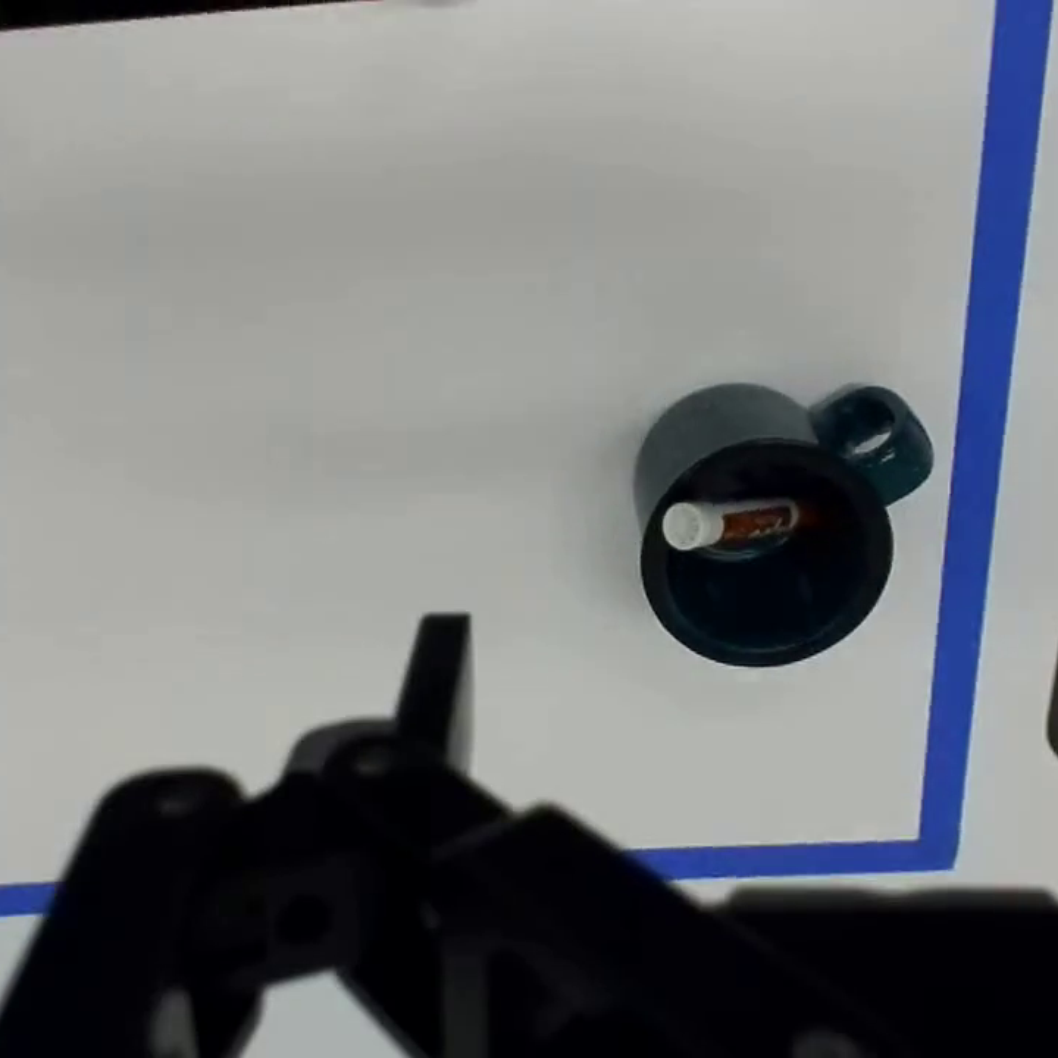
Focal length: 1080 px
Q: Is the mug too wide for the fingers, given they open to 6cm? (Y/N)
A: Y
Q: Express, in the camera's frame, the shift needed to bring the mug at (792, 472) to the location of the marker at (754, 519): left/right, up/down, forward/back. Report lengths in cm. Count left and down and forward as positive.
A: +1.8, +2.0, -1.1
